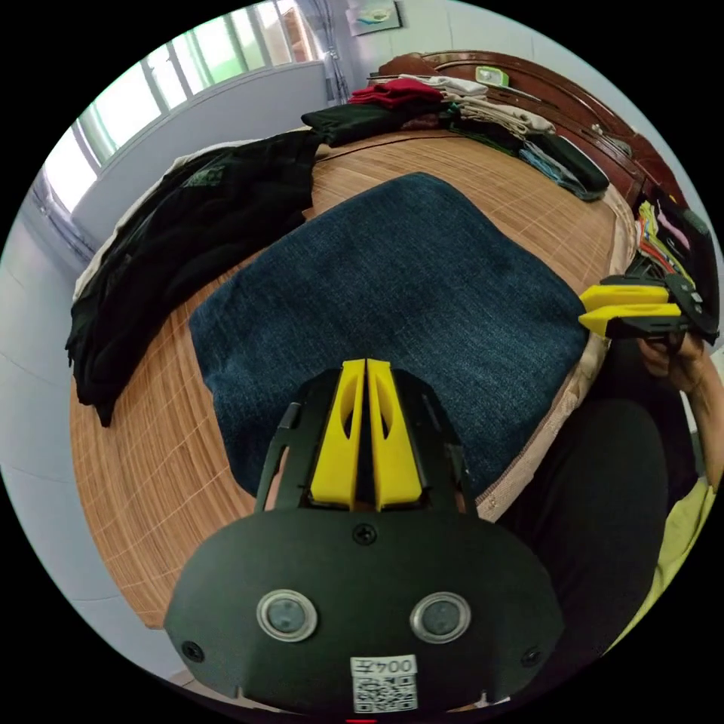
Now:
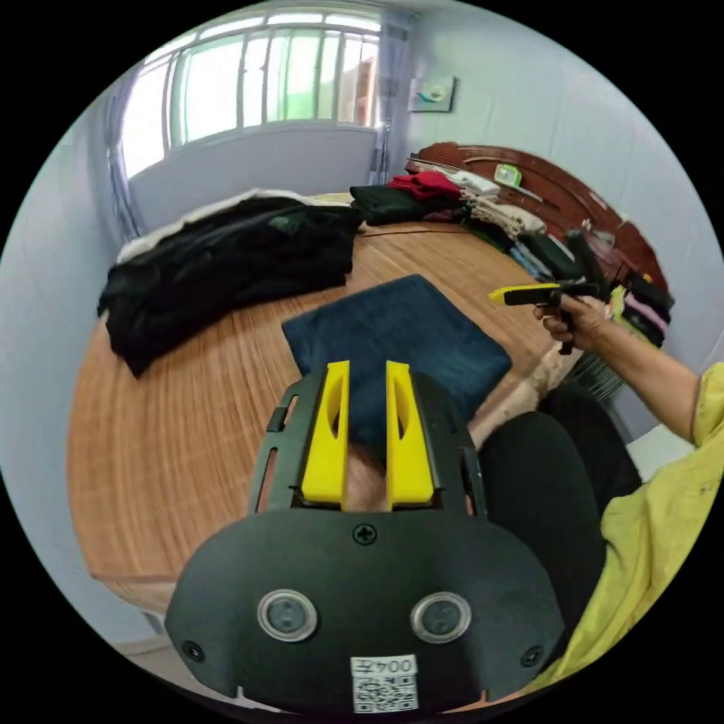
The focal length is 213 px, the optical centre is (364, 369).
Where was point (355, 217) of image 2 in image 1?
[307, 140]
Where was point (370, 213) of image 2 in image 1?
[331, 133]
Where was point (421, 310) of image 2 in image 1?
[427, 232]
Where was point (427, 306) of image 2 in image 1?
[437, 224]
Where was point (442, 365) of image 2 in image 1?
[487, 335]
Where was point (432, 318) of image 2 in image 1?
[450, 244]
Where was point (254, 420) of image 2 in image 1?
[212, 470]
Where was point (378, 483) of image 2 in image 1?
hidden
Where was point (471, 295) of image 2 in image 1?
[493, 204]
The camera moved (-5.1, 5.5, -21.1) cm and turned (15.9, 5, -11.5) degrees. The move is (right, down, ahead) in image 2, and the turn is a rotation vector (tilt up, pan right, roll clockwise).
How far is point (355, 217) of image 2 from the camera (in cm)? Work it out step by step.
Match in image 1: (307, 140)
Lens distortion: too large to triangulate
Depth ≈ 83.9 cm
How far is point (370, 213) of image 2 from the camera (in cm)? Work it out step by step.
Match in image 1: (331, 133)
Lens distortion: too large to triangulate
Depth ≈ 101.4 cm
